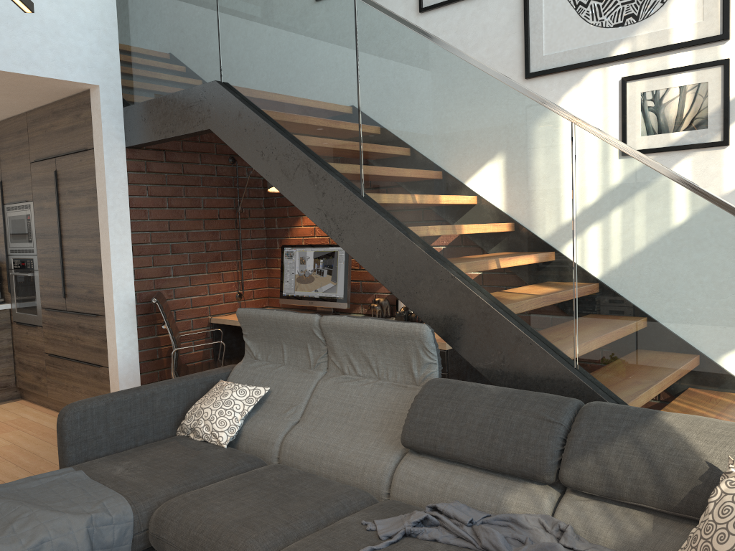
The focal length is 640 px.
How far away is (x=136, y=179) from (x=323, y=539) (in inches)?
126

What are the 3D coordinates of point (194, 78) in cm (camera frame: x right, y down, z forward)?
(-105, -120, 386)

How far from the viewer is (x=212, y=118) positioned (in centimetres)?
371

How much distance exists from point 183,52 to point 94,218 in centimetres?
133

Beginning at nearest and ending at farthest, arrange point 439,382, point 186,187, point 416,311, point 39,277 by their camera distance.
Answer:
point 439,382 < point 416,311 < point 186,187 < point 39,277

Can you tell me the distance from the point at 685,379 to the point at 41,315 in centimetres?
471

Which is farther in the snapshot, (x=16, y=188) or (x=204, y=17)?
(x=16, y=188)

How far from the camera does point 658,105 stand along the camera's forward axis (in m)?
3.23

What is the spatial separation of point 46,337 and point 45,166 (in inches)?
53.3

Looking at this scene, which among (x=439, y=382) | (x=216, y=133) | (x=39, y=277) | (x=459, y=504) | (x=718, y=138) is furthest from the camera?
(x=39, y=277)

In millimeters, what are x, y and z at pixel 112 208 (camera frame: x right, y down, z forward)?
(-1724, -453, 4301)

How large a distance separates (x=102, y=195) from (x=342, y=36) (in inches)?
85.6

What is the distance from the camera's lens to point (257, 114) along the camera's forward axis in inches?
136

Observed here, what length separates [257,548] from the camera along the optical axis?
6.60 ft

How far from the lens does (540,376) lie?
249cm

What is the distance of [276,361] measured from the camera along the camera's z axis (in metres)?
3.33

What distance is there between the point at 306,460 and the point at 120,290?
7.41ft

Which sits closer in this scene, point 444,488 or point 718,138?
point 444,488

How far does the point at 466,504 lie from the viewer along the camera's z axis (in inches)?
87.7

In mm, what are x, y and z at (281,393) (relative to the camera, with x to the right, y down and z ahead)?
(-423, 582, 3136)

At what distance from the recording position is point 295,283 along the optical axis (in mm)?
4870

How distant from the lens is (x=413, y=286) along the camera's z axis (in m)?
2.85

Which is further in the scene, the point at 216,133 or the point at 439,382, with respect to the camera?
the point at 216,133
